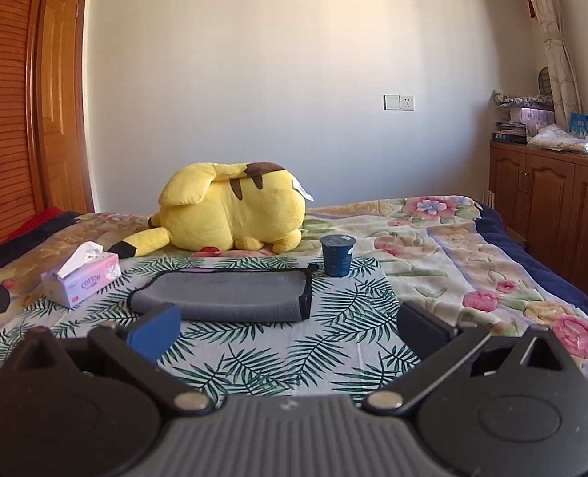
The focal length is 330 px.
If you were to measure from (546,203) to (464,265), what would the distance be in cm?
92.7

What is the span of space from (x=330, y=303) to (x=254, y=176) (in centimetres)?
42.4

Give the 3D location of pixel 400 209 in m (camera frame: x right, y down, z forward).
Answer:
(0.346, -0.093, 1.034)

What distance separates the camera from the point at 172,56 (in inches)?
62.67

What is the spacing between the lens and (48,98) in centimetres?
134.6

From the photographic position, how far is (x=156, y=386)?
6.0 cm

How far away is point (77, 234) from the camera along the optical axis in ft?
2.781

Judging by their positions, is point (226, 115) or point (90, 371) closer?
point (90, 371)

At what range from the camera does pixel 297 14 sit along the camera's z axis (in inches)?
58.64

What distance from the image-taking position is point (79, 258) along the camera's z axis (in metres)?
0.526

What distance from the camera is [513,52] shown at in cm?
143.0

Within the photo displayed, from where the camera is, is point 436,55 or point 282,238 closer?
point 282,238

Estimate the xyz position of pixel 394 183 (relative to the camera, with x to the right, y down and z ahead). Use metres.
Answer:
(0.560, -0.308, 1.769)

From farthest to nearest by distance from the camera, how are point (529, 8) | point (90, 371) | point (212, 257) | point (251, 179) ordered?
point (529, 8) → point (251, 179) → point (212, 257) → point (90, 371)

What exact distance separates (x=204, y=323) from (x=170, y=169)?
156.7 centimetres

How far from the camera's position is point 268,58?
1.584 metres

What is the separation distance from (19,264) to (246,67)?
4.825 ft

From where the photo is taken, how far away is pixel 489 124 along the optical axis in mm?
1602

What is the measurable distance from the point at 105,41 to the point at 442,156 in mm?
2185

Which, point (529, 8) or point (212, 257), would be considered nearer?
point (212, 257)

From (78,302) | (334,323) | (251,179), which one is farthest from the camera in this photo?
(251,179)

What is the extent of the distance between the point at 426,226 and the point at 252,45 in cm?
134.9

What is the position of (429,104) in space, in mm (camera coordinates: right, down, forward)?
(754, -734, 1608)
